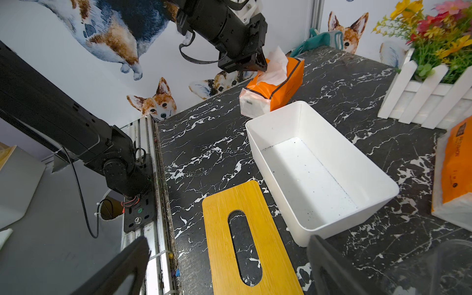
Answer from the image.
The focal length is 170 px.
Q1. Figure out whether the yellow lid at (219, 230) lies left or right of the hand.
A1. left

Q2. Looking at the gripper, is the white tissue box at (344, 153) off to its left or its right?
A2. right

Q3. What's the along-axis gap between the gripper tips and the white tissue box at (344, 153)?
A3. approx. 17.6 centimetres

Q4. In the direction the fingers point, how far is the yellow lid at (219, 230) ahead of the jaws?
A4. approx. 14.9 centimetres

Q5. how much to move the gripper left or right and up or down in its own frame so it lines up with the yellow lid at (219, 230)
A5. left: 2.0 centimetres and down: 17.4 centimetres

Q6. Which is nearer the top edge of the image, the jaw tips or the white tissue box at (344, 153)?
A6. the white tissue box at (344, 153)

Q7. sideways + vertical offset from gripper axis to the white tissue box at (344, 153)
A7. right: 18.6 centimetres and down: 3.6 centimetres

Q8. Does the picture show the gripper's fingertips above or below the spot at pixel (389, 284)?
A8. above

